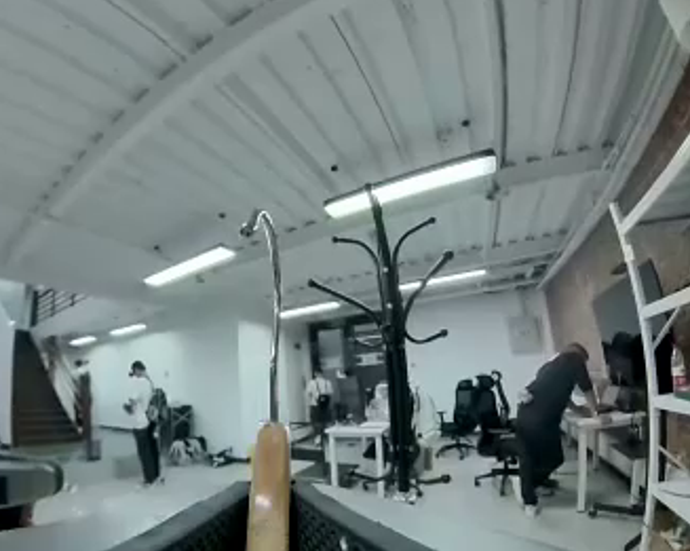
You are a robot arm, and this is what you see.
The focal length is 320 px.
Query: How far is it from the spot at (224, 465) over to the spot at (171, 275)?
A. 45ft
B. 22ft
C. 10ft
D. 94ft
Result: C
Query: is the spot at (53, 283) nearer to camera compared to the spot at (45, 66)
A. Yes
B. No
Result: B
Query: Report the depth value at the spot at (32, 203).
A. 3ft
B. 7ft
Result: B
Query: Which has the larger distance to the camera, the spot at (224, 465) or the spot at (171, 275)?
A. the spot at (224, 465)
B. the spot at (171, 275)
Result: A
